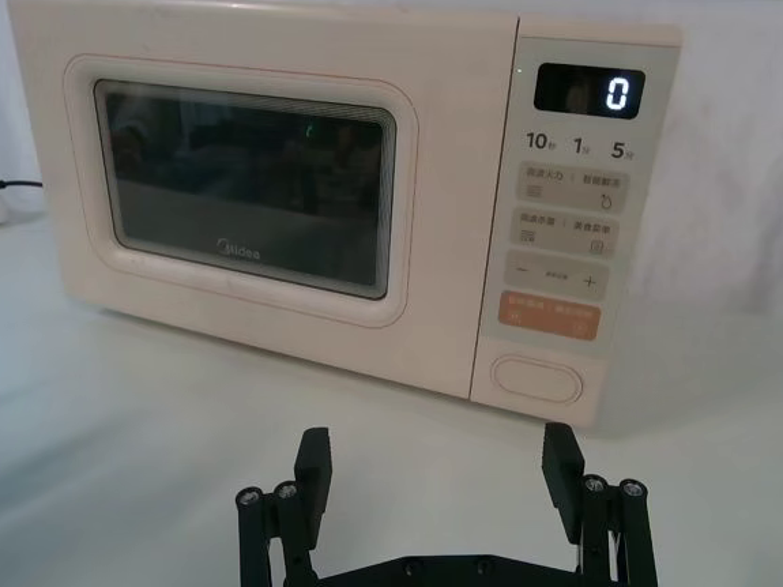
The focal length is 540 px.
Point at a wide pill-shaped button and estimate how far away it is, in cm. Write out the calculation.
Location: (535, 377)
Opposite edges: (492, 370), (582, 388)
Size in pixels = √((582 − 492)² + (388 − 370)²) = 92 px
Actual size ≈ 5.6 cm
Depth = focal length × actual size ÷ size in pixels = 540 × 5.6 ÷ 92 = 32.9 cm
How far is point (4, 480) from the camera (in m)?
0.29
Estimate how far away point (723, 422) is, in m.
0.38
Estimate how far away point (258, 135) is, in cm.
34.2
